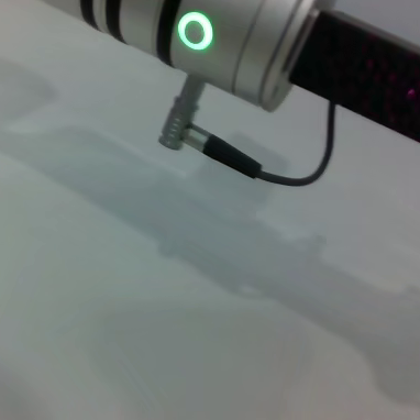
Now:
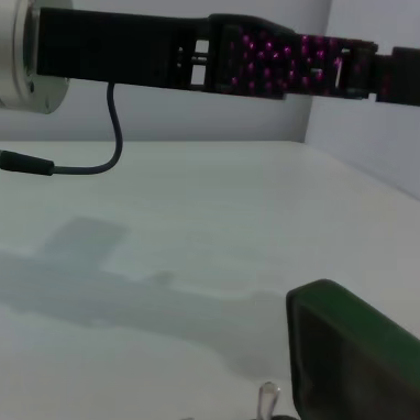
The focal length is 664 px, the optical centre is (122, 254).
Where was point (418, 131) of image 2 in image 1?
out of view
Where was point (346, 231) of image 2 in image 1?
out of view
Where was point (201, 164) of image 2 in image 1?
hidden
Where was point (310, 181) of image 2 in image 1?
out of view
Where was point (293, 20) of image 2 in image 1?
out of view
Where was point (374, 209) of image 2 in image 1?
out of view
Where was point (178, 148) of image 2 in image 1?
hidden
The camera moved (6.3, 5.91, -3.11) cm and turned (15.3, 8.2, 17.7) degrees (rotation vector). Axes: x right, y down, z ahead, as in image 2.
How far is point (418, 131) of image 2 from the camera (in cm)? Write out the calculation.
In image 1: out of view, so can't triangulate
Depth by eye ≈ 61.9 cm
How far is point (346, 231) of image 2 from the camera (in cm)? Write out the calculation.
In image 1: out of view, so can't triangulate
Depth by eye ≈ 54.6 cm
